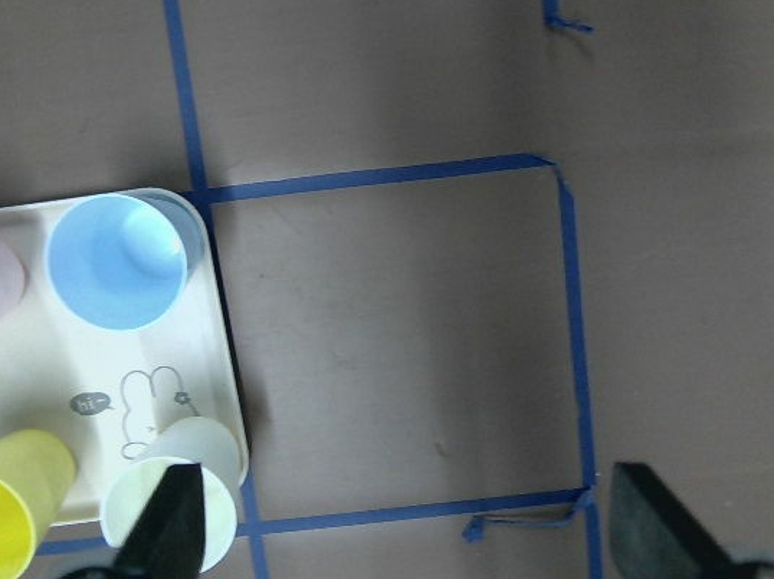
<question>how much to nudge the hand left or right for the blue cup near column 123, row 255
[mm] No need to be exact.</question>
<answer>left: 172</answer>
<question>Does the white cup near column 196, row 438 appear on the left or right relative to the tool tip?</question>
<answer>left</answer>
<question>How far forward is the white cup near column 196, row 438, measured from the fingertips along where the gripper points (mm)? No need to be exact. Leave out the unit.</question>
<answer>244</answer>
<question>what depth is the blue cup near column 123, row 255 at
[mm] No need to be exact. Leave out the unit.</question>
<answer>440</answer>
